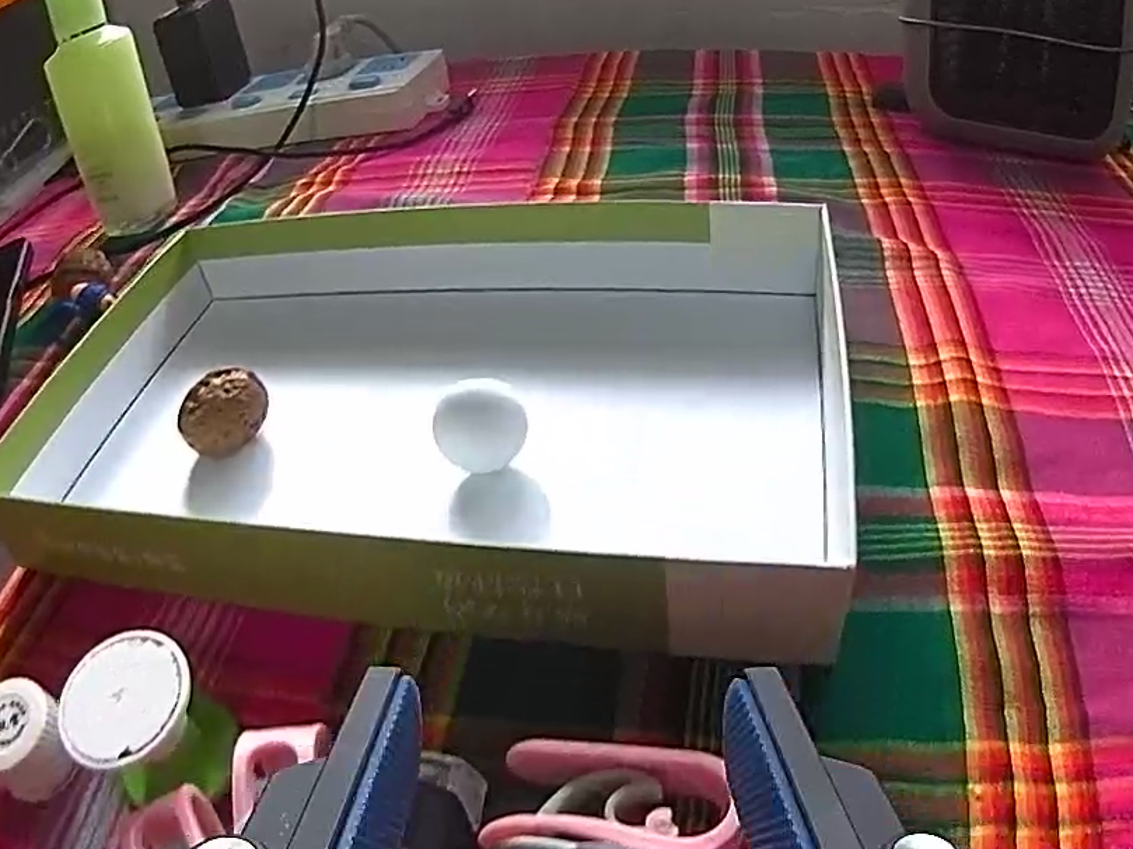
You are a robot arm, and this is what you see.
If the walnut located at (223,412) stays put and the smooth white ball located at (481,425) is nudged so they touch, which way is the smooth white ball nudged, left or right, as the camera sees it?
left
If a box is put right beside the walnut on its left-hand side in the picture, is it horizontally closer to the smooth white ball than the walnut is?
no
